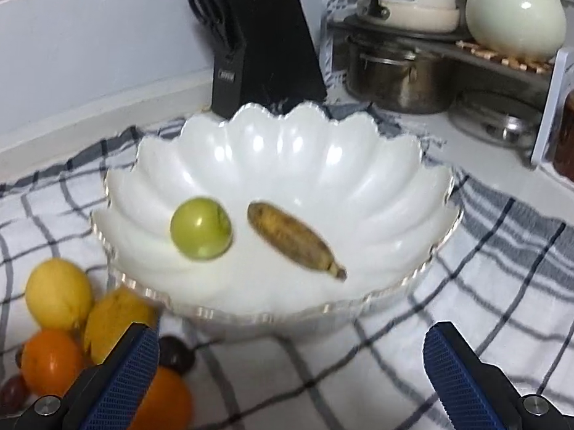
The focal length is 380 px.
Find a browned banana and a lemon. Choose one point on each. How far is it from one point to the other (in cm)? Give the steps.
Browned banana: pixel (295, 238), depth: about 28.8 cm
Lemon: pixel (57, 293), depth: about 22.1 cm
Gap across the image: about 16.6 cm
Depth gap = 28.8 - 22.1 = 6.7 cm
Total distance = sqrt(gap across the image^2 + depth gap^2) = sqrt(16.6^2 + 6.7^2) = 17.9 cm
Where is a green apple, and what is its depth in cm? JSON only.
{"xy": [201, 227], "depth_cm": 27.8}
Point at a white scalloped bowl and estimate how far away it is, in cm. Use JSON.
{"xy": [346, 161], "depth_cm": 38.5}
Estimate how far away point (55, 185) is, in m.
0.399
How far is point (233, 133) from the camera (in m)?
0.394
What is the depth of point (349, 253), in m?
0.313
